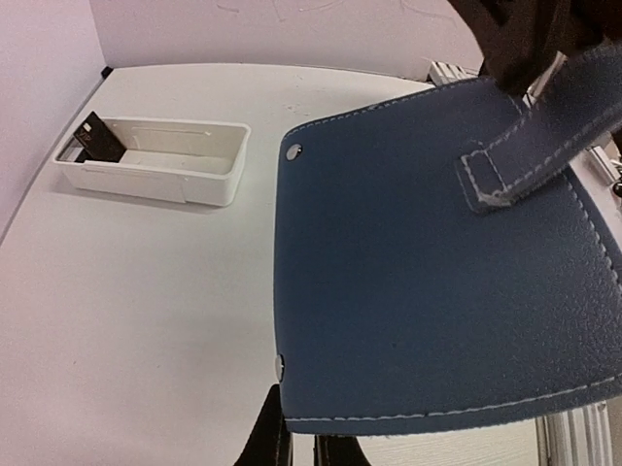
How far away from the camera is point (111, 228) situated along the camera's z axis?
1.227 feet

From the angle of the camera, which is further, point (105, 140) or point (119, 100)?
point (119, 100)

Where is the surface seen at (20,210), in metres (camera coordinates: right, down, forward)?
(-0.426, -0.026, 0.378)

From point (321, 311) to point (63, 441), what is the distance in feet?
1.142

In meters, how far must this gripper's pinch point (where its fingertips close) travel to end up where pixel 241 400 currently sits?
0.222

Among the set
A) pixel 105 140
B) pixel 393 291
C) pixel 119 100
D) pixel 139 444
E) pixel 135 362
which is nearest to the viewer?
pixel 393 291

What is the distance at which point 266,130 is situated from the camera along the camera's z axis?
1.615 feet

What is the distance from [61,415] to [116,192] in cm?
28.9

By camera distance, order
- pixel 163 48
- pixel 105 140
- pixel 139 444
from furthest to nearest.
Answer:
pixel 163 48, pixel 105 140, pixel 139 444

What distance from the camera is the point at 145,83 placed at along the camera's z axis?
0.565 m

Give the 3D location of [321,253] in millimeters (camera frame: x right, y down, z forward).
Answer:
(5, 7, 84)

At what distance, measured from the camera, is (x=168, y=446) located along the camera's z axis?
0.244 meters

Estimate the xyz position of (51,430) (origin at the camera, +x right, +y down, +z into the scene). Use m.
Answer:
(-0.258, 0.209, 0.228)

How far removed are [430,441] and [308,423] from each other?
0.288 meters

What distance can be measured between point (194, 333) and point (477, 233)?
1.007 ft

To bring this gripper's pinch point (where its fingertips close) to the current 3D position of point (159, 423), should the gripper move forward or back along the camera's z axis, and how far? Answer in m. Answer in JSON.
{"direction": "forward", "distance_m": 0.162}

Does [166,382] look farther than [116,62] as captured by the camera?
No

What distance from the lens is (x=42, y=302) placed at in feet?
1.007

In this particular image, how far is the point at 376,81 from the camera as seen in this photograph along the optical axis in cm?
61.2

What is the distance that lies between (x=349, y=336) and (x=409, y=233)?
26mm

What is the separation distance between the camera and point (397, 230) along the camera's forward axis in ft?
0.244

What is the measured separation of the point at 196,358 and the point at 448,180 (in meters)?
0.298

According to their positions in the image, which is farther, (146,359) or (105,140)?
(105,140)

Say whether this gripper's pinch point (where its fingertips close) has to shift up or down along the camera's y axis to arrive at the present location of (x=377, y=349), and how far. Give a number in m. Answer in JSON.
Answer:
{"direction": "up", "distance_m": 0.028}

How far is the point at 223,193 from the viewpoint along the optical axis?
37.6 cm

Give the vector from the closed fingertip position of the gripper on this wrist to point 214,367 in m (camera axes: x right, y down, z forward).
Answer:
(-0.084, 0.082, 0.201)

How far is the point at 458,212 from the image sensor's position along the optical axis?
67 mm
